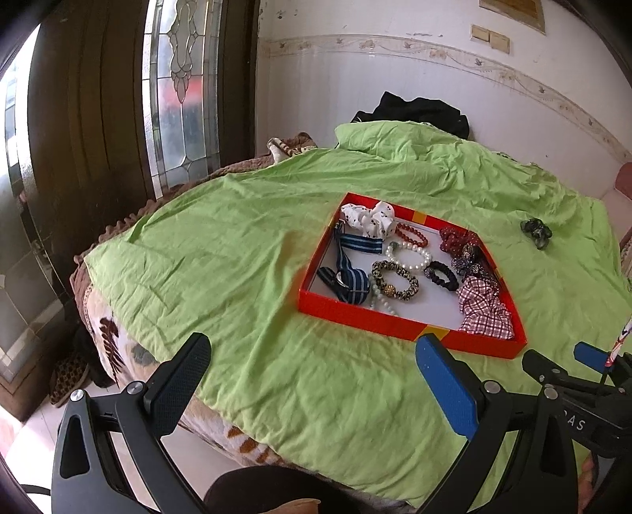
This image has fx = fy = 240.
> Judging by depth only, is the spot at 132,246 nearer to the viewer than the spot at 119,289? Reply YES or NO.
NO
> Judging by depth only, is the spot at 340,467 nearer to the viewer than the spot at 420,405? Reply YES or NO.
YES
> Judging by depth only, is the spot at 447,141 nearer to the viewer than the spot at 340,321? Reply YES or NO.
NO
